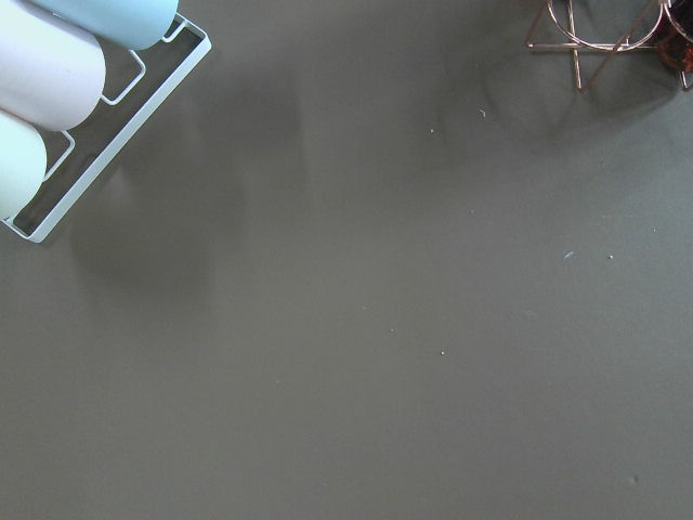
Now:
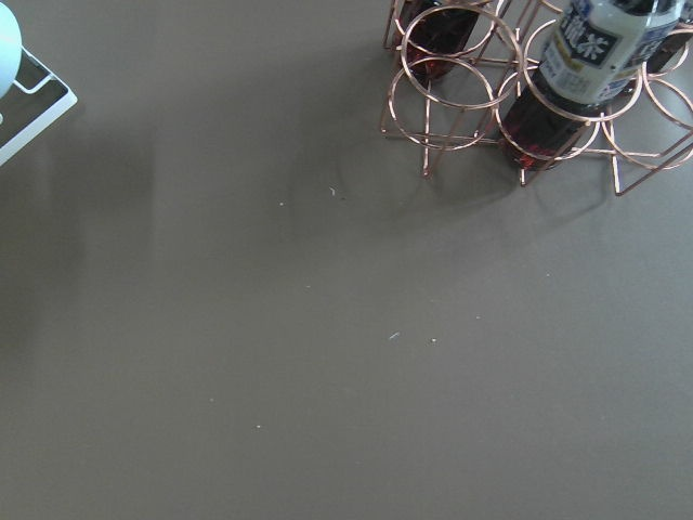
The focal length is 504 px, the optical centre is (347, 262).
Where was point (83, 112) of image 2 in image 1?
[220, 57]
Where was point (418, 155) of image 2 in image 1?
[568, 68]
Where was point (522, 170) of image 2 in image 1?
[683, 73]
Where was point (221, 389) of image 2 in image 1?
[397, 319]
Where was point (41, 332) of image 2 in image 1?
[213, 275]
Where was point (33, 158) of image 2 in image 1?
[178, 107]
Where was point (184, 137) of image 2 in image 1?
[324, 72]
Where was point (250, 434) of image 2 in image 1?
[433, 362]
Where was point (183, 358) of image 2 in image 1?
[355, 291]
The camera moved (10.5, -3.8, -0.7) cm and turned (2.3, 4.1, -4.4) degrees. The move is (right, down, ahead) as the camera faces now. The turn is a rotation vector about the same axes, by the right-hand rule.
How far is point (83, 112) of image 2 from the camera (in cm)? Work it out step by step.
Same point in image 1: (220, 57)
Lens distortion: small
Without the rotation = (220, 57) rotated by (-2.3, -4.1, 4.4) degrees = (199, 66)
Shift in x = 199 - 83 = 116 px
Pixels from centre = 199 - 347 = -148 px
Depth = (focal length * move right - pixels from centre * move ahead) / shift = (504 * 10.5 - (-148) * (-0.7)) / 116 = (5292 - 103.6) / 116 = 5188.4 / 116 = 44.7 cm
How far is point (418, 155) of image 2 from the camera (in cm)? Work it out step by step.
Same point in image 1: (568, 68)
Lens distortion: small
Without the rotation = (568, 68) rotated by (-2.3, -4.1, 4.4) degrees = (536, 111)
Shift in x = 536 - 418 = 118 px
Pixels from centre = 536 - 347 = 189 px
Depth = (focal length * move right - pixels from centre * move ahead) / shift = (504 * 10.5 - 189 * (-0.7)) / 118 = (5292 - (-132.3)) / 118 = 5424.3 / 118 = 46.0 cm
